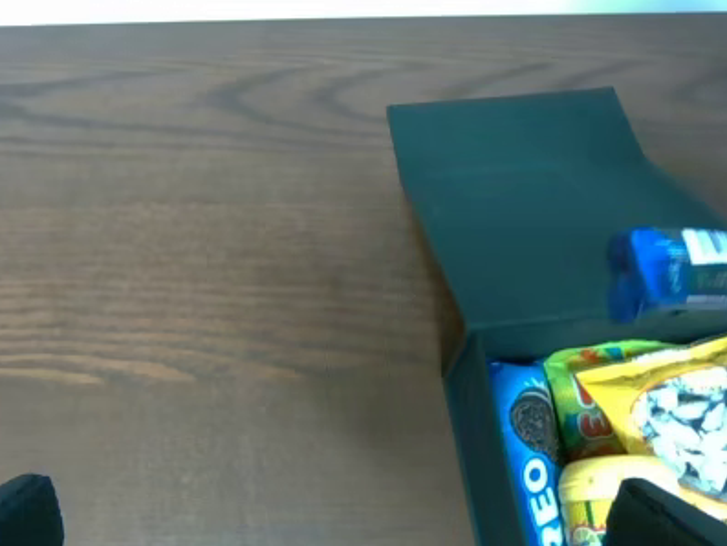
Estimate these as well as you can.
Of the box at (530, 176) and the Oreo pack at (520, 391), the fingers are closer to the Oreo pack.
